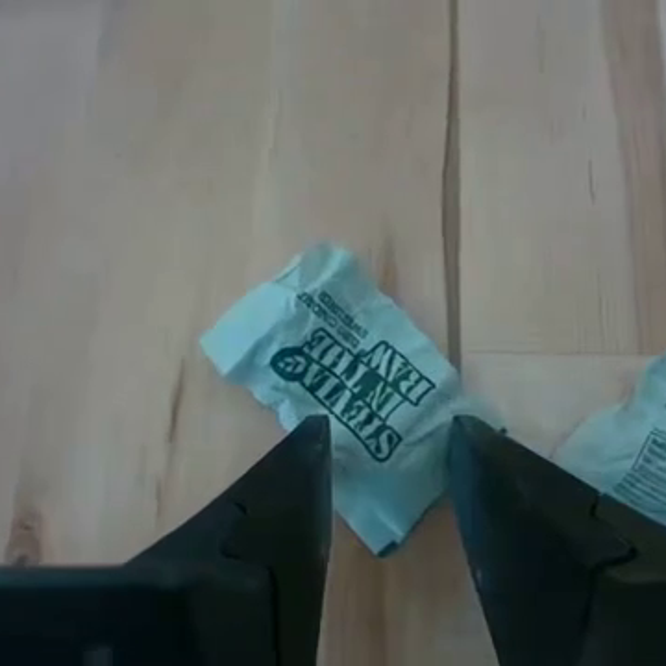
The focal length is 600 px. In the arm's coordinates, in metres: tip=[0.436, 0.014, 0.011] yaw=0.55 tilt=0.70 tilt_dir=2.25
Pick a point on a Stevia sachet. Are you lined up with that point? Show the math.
Stevia sachet: at (339, 385)
Going straight down, the gripper lands at: (395, 443)
Error right in the image ≈ -0.009 m
Error up in the image ≈ 0.010 m
Image right, in the arm's axes = (cos(yaw), sin(yaw)) = (cos(0.55), sin(0.55)) = (0.853, 0.523)
Image up, in the arm's axes = (-sin(yaw), cos(yaw)) = (-0.523, 0.853)
Move = error right × image right + error up × image up = -0.009 × (0.853, 0.523) + 0.010 × (-0.523, 0.853) = (-0.013, 0.004) m
New position = tip + move = (0.436, 0.014) + (-0.013, 0.004) = (0.423, 0.018) m
Distance to move = √((-0.013)² + 0.004²) = 0.014 m
Lined up (within 0.02 m)? 0.014 < 0.02, so yes
